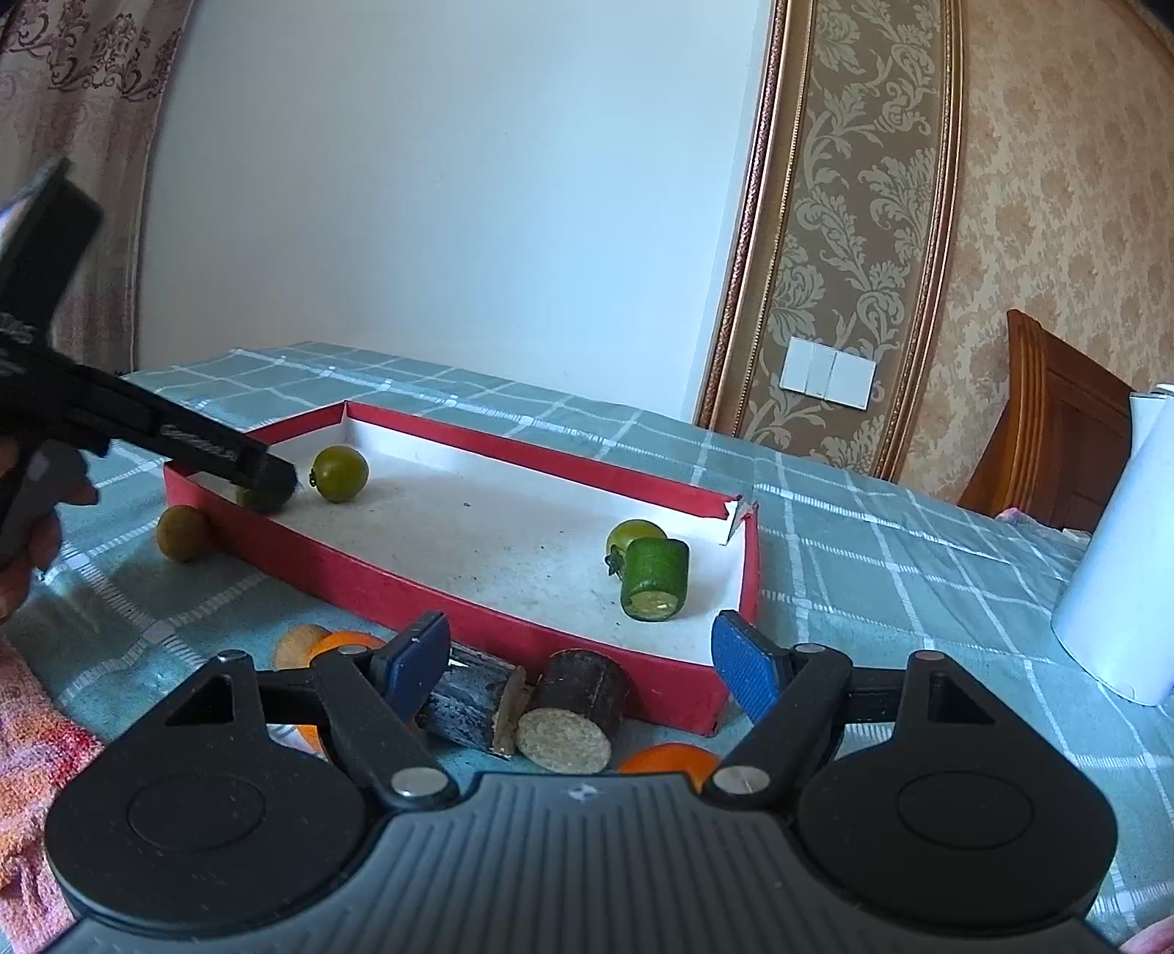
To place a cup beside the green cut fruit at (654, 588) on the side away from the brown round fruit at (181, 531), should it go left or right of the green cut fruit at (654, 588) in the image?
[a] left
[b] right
b
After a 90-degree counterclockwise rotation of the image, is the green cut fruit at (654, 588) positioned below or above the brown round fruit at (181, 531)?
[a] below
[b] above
b
